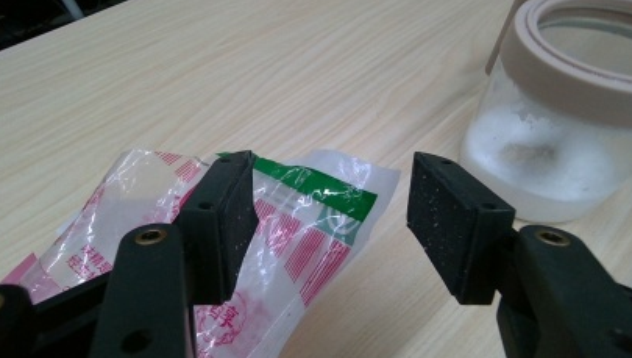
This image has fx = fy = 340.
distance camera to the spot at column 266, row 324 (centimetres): 12
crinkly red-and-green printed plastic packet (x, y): column 308, row 225
